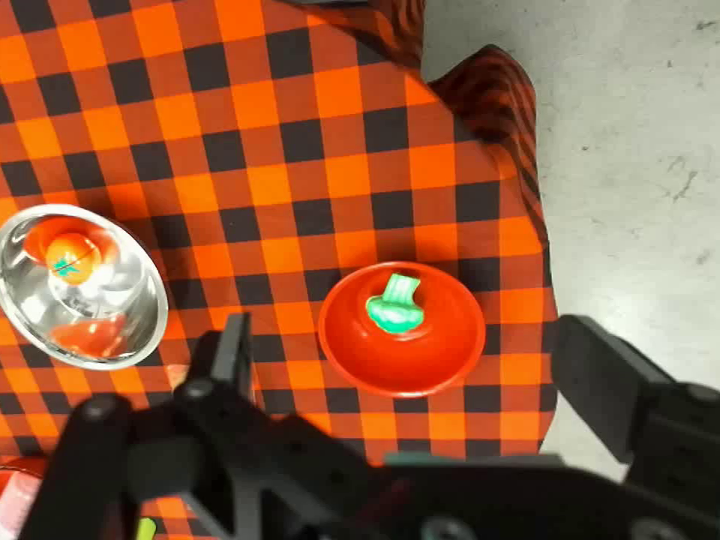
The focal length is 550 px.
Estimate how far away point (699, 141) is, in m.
1.163
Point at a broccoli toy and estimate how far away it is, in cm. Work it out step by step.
Location: (395, 304)
Endpoints: (378, 327), (417, 287)
Size in the image = √((417 - 378)² + (327 - 287)²) = 56 px
Actual size ≈ 5.6 cm
Distance = focal length × actual size / size in the image = 550 × 5.6 / 56 = 55.0 cm
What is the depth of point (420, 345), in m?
0.605
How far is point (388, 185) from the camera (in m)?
0.540
